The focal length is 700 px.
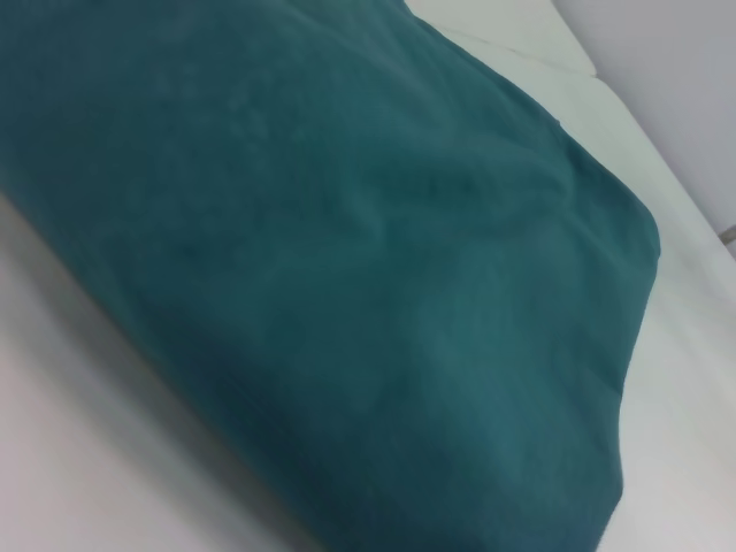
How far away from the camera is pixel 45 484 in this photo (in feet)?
0.509

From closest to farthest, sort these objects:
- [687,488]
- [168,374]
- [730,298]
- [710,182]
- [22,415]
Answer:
[22,415] < [168,374] < [687,488] < [730,298] < [710,182]

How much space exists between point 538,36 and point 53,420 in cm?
56.4

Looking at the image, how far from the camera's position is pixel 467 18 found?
20.42 inches

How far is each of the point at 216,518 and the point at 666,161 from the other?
2.024ft

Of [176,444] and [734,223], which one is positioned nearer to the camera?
[176,444]

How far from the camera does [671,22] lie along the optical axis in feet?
2.148

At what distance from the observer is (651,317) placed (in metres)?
0.437

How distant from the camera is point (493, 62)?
19.83 inches

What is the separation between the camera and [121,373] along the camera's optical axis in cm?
18.2

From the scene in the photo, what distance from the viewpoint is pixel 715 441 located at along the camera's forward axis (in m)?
0.399

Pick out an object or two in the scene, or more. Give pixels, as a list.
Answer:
- blue shirt (346, 265)

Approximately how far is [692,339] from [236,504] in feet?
1.228

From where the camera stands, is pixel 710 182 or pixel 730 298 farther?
pixel 710 182

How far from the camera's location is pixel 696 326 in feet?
1.578

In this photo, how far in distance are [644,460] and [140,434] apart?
0.825ft

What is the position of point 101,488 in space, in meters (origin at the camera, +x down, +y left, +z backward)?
(0.048, 0.059, -0.162)

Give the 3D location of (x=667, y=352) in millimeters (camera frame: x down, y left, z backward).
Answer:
(43, -184, -423)
